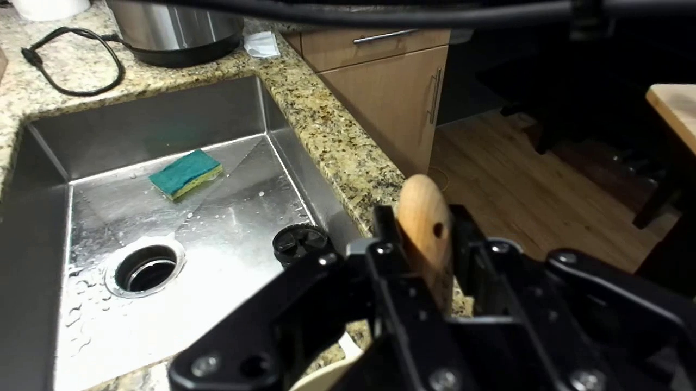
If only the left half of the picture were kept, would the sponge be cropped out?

No.

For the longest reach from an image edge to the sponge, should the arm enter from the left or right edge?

Right.

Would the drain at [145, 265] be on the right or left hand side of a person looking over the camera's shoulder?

Left.

